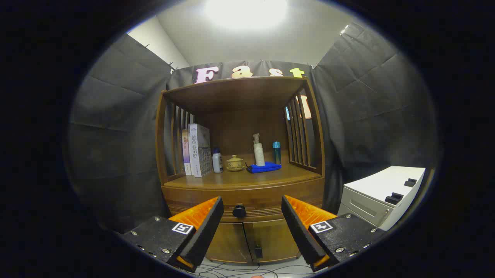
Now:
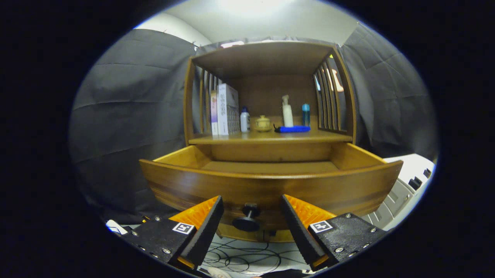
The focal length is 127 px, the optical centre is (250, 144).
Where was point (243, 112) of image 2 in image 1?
[215, 153]
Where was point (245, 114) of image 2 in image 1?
[217, 155]
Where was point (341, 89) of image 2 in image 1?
[311, 115]
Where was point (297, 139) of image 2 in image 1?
[269, 185]
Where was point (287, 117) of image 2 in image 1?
[258, 156]
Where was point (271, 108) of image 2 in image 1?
[243, 144]
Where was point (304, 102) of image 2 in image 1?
[274, 138]
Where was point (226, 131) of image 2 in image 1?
[199, 173]
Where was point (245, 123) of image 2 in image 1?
[217, 164]
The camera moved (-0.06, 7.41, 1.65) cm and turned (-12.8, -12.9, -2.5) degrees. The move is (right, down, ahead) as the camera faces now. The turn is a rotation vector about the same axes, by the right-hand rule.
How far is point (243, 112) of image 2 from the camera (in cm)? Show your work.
Match in image 1: (215, 153)
Lens distortion: too large to triangulate
Estimated depth ≈ 55.5 cm
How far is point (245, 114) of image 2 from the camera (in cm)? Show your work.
Match in image 1: (217, 155)
Lens distortion: too large to triangulate
Estimated depth ≈ 55.0 cm
